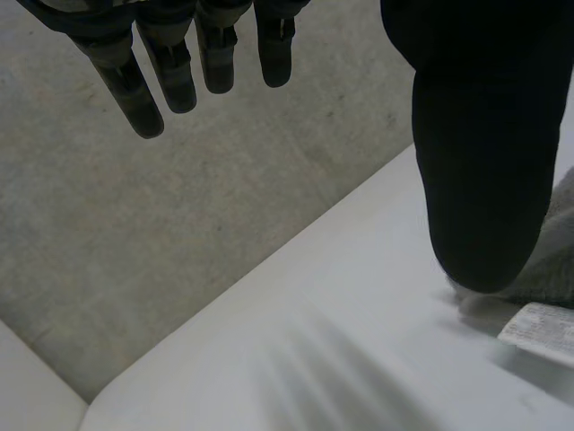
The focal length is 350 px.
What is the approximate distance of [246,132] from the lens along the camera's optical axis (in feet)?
2.145

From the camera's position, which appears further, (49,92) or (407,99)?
(407,99)

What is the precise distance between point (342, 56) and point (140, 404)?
69.5 cm

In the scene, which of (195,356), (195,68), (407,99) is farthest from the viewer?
(407,99)

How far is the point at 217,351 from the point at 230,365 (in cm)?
5.4

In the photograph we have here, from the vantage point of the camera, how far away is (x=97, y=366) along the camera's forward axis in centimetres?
61.0

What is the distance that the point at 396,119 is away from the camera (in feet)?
2.453

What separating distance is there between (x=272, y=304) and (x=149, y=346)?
27.1 centimetres

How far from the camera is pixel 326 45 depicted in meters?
0.687

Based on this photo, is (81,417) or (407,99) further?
(407,99)

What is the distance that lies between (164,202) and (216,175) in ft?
0.339

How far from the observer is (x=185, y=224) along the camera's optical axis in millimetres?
634

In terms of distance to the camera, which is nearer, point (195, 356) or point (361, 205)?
point (195, 356)

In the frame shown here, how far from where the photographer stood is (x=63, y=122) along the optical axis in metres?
0.564

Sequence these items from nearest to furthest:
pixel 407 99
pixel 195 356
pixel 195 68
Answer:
pixel 195 356 → pixel 195 68 → pixel 407 99

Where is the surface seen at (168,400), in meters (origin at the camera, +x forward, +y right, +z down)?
(0.459, -0.157, 0.238)

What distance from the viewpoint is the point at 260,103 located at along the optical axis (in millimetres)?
658

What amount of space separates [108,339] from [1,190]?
0.972ft

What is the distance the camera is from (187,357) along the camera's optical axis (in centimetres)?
52.4

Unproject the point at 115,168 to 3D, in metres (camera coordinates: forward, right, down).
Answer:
(0.593, -0.292, -0.085)

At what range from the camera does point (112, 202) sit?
0.596 meters

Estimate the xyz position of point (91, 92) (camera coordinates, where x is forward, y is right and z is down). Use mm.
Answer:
(572, -321, -207)

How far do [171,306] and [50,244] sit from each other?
8.80 inches
